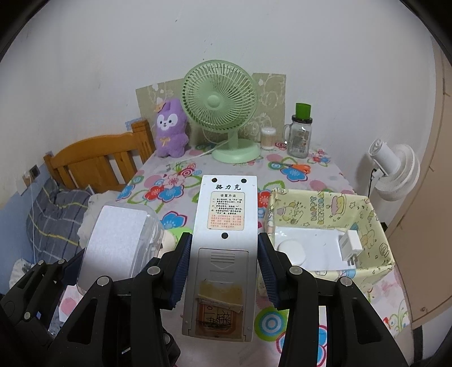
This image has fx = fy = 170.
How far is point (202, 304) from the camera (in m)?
0.09
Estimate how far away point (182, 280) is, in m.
0.09
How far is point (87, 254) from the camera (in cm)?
9.8
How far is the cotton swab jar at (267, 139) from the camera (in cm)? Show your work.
Real size ≈ 8.7 cm
Edge pixels: (267, 150), (268, 126)
Size in the image = √((268 − 267)² + (150 − 126)²) = 24 px
Depth = focal length × real size ÷ size in the image = 170 × 8.7 ÷ 24 = 61.6 cm
